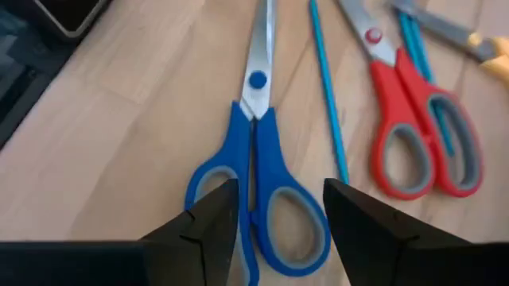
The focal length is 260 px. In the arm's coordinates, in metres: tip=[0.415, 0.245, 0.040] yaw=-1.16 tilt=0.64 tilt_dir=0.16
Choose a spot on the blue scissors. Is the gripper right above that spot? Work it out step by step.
Blue scissors: pixel (256, 187)
Going straight down, the gripper lands at: (268, 192)
Gap right in the picture ≈ -0.006 m
Gap up in the picture ≈ 0.003 m
Picture right, in the arm's axes = (cos(yaw), sin(yaw)) = (cos(-1.16), sin(-1.16)) = (0.399, -0.917)
Picture up, in the arm's axes = (-sin(yaw), cos(yaw)) = (0.917, 0.399)
Move = gap right × picture right + gap up × picture up = -0.006 × (0.399, -0.917) + 0.003 × (0.917, 0.399) = (0.000, 0.007) m
Target = tip + move = (0.415, 0.245) + (0.000, 0.007) = (0.415, 0.252) m
Length of the move = √(0.000² + 0.007²) = 0.007 m
Lined up (within 0.02 m)? 0.007 < 0.02, so yes
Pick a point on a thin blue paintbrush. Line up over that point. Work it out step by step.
Thin blue paintbrush: pixel (328, 89)
Going straight down, the gripper lands at: (268, 192)
Gap right in the picture ≈ 0.040 m
Gap up in the picture ≈ 0.063 m
Picture right, in the arm's axes = (cos(yaw), sin(yaw)) = (cos(-1.16), sin(-1.16)) = (0.399, -0.917)
Picture up, in the arm's axes = (-sin(yaw), cos(yaw)) = (0.917, 0.399)
Move = gap right × picture right + gap up × picture up = 0.040 × (0.399, -0.917) + 0.063 × (0.917, 0.399) = (0.074, -0.012) m
Target = tip + move = (0.415, 0.245) + (0.074, -0.012) = (0.489, 0.233) m
Length of the move = √(0.074² + (-0.012)²) = 0.075 m
Lined up before the move (within 0.02 m)? 0.075 ≥ 0.02, so no
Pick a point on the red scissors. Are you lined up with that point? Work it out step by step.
Red scissors: pixel (415, 107)
Going straight down, the gripper lands at: (268, 192)
Gap right in the picture ≈ 0.095 m
Gap up in the picture ≈ 0.053 m
Picture right, in the arm's axes = (cos(yaw), sin(yaw)) = (cos(-1.16), sin(-1.16)) = (0.399, -0.917)
Picture up, in the arm's axes = (-sin(yaw), cos(yaw)) = (0.917, 0.399)
Move = gap right × picture right + gap up × picture up = 0.095 × (0.399, -0.917) + 0.053 × (0.917, 0.399) = (0.087, -0.066) m
Target = tip + move = (0.415, 0.245) + (0.087, -0.066) = (0.502, 0.179) m
Length of the move = √(0.087² + (-0.066)²) = 0.109 m
Lined up (within 0.02 m)? 0.109 ≥ 0.02, so no
